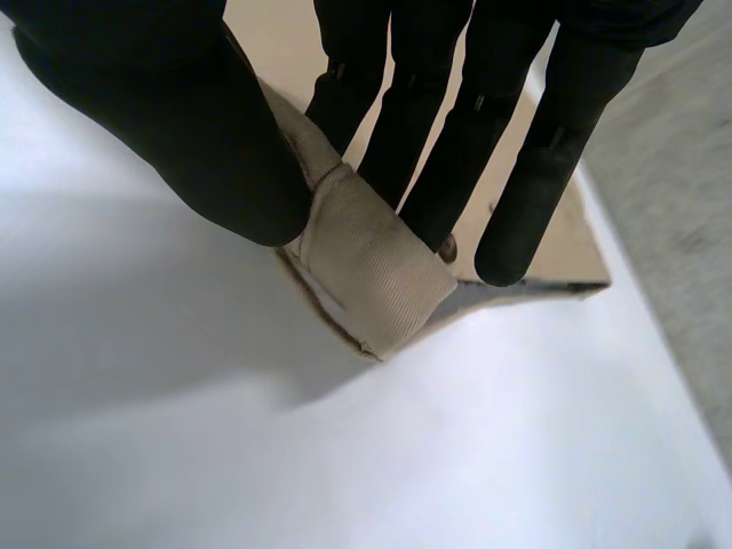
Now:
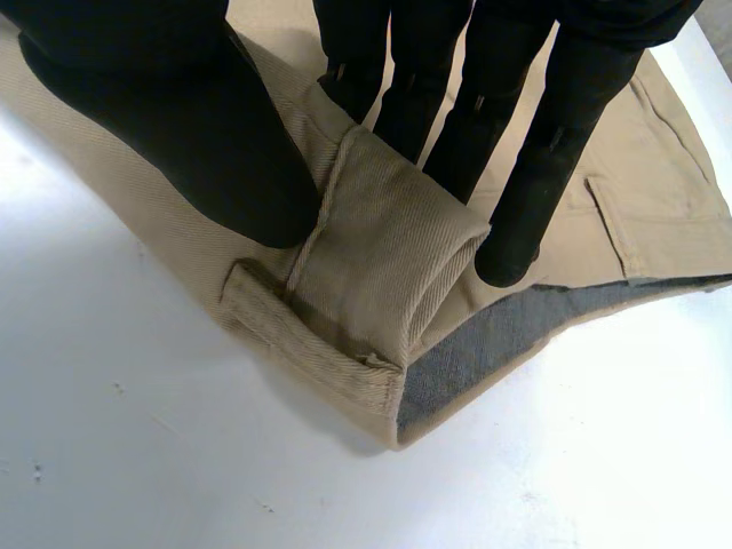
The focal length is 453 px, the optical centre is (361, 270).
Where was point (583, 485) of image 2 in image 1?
out of view
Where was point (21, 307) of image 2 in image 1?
out of view
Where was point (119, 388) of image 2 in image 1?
out of view
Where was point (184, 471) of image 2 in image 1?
out of view
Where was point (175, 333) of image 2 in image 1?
out of view
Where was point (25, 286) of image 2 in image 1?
out of view
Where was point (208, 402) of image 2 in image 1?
out of view
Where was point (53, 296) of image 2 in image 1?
out of view
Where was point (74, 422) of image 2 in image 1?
out of view
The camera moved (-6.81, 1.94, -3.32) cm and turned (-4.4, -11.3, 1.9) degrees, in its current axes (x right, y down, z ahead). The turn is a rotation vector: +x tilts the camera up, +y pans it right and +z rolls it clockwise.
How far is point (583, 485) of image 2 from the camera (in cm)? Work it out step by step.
Same point in image 1: out of view, so can't triangulate
Depth ≈ 17.5 cm
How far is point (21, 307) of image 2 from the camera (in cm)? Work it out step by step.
Same point in image 1: out of view, so can't triangulate
Depth ≈ 11.0 cm
